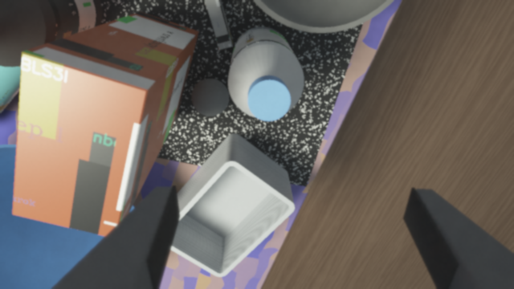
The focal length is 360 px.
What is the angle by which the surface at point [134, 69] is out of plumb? roughly 0°
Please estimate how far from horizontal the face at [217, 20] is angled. roughly 0°
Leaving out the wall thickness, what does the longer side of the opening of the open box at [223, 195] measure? roughly 5 inches
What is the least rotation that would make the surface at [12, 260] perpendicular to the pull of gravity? roughly 52°
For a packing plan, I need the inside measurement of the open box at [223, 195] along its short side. roughly 3 inches
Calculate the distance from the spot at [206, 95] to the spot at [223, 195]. roughly 6 inches
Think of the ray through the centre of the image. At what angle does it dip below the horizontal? roughly 65°
